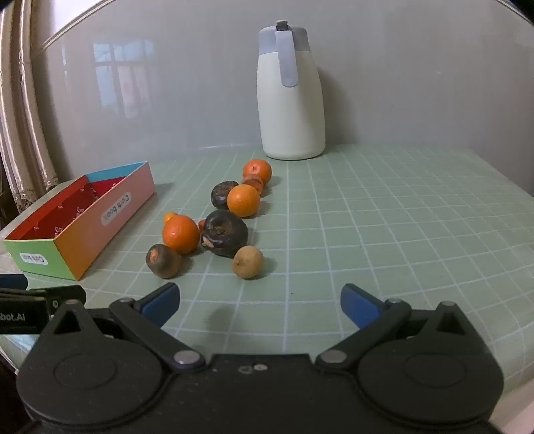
Suppose a life-size photo of the jug is scaled to the real-world size of the small tan fruit at (247, 264). Does it get reduced?
(a) no
(b) yes
b
If the arm drove the camera straight at either of the dark brown fruit at (225, 234) or the grey lid at the same speed, which would leave less time to stop before impact?
(a) the dark brown fruit
(b) the grey lid
a
Assuming they are the same real size, which would fill less of this camera's frame, the grey lid or the small tan fruit at (247, 264)?
(a) the small tan fruit
(b) the grey lid
b
If the jug and the dark brown fruit at (225, 234) were each packed in a box cut exactly to size, which box would the jug go into, the smaller box or the bigger box?
(a) the smaller box
(b) the bigger box
b
Which way should a virtual pan shift the view, right or left, so that the box at (63, 235) drifts toward the centre?
(a) left
(b) right
a
